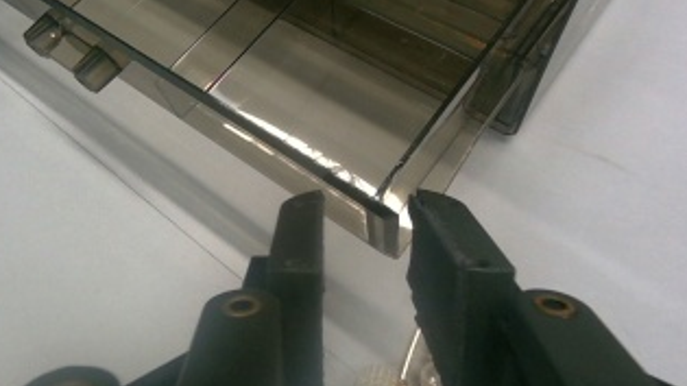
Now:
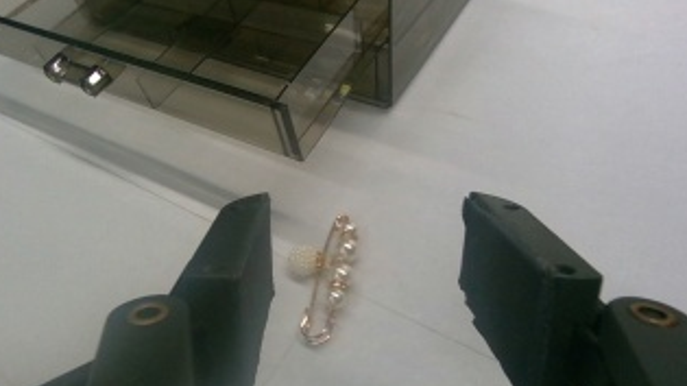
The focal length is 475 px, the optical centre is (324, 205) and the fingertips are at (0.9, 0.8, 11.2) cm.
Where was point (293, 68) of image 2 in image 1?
[376, 49]
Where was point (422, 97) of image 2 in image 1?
[558, 120]
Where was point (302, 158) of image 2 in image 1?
[396, 255]
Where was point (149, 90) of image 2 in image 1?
[170, 97]
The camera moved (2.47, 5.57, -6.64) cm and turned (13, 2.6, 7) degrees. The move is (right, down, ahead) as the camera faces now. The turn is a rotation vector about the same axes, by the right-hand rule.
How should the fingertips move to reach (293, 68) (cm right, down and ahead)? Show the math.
Same point in image 1: (376, 49)
Lens distortion: small
Corrected for the turn = (376, 49) rotated by (-13, -2.6, -7) degrees = (340, 158)
Parallax in y = 158 - 68 = 90 px
Pixels from centre = 158 - 205 = -47 px
Depth = (focal length * move down - pixels from centre * move ahead) / parallax = (475 * 5.57 - (-47) * (-6.64)) / 90 = (2645.75 - 312.08) / 90 = 2333.67 / 90 = 25.9 cm
Right of the camera = (x - centre x) * depth / focal length = (293 - 324) * 25.9 / 475 = -1.7 cm
Down from the camera = (y - centre y) * depth / focal length = (68 - 205) * 25.9 / 475 = -7.5 cm
From the fingertips = (right, down, depth) - fingertips = (-1.7, -7.5, 25.9) - (0.9, 0.8, 11.2) = (-2.6, -8.3, 14.7) cm
If I closed now, would that point be between the fingertips? no
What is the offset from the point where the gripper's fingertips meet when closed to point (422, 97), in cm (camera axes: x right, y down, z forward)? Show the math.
Same point in image 1: (558, 120)
Lens distortion: small
Corrected for the turn = (558, 120) rotated by (-13, -2.6, -7) degrees = (522, 204)
Parallax in y = 204 - 97 = 107 px
Pixels from centre = 204 - 205 = -1 px
Depth = (focal length * move down - pixels from centre * move ahead) / parallax = (475 * 5.57 - (-1) * (-6.64)) / 107 = (2645.75 - 6.64) / 107 = 2639.11 / 107 = 24.7 cm
Right of the camera = (x - centre x) * depth / focal length = (422 - 324) * 24.7 / 475 = 5.1 cm
Down from the camera = (y - centre y) * depth / focal length = (97 - 205) * 24.7 / 475 = -5.6 cm
From the fingertips = (right, down, depth) - fingertips = (5.1, -5.6, 24.7) - (0.9, 0.8, 11.2) = (4.2, -6.4, 13.5) cm
If I closed now, would that point be between the fingertips? no
